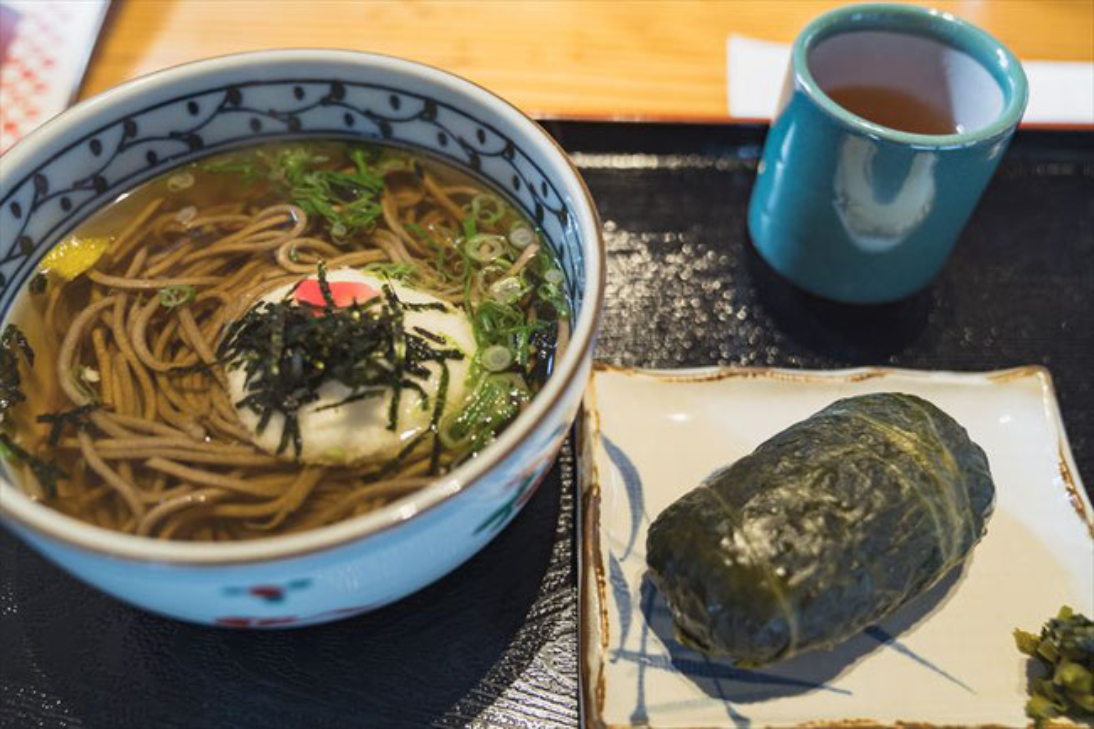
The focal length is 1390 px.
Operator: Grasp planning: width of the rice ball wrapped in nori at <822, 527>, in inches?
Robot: For the rice ball wrapped in nori at <822, 527>, the width is 2.5 in.
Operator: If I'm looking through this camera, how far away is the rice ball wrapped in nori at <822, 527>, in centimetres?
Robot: The range from the camera to the rice ball wrapped in nori at <822, 527> is 41.6 cm.
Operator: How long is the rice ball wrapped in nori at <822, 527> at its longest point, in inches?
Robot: The estimate for the length of the rice ball wrapped in nori at <822, 527> is 4.1 in.
